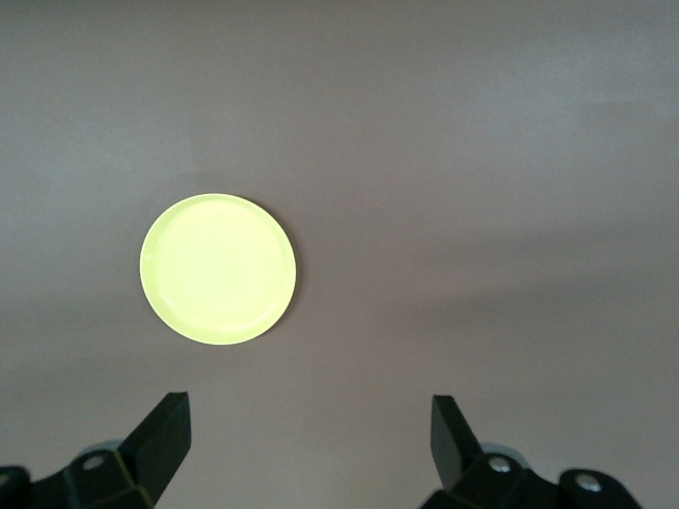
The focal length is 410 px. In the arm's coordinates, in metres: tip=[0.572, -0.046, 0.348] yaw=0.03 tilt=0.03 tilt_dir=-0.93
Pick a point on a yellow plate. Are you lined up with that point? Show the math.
Yellow plate: at (218, 270)
Going straight down, the gripper lands at: (325, 264)
Offset right in the picture ≈ -0.131 m
Offset up in the picture ≈ -0.005 m
Picture right, in the arm's axes = (cos(yaw), sin(yaw)) = (cos(0.03), sin(0.03)) = (1.000, 0.030)
Picture up, in the arm's axes = (-sin(yaw), cos(yaw)) = (-0.030, 1.000)
Move = offset right × picture right + offset up × picture up = -0.131 × (1.000, 0.030) + (-0.005) × (-0.030, 1.000) = (-0.131, -0.009) m
Goal = tip + move = (0.572, -0.046) + (-0.131, -0.009) = (0.441, -0.055) m
Distance to move = √((-0.131)² + (-0.009)²) = 0.131 m
Lined up (within 0.02 m)? 0.131 ≥ 0.02, so no
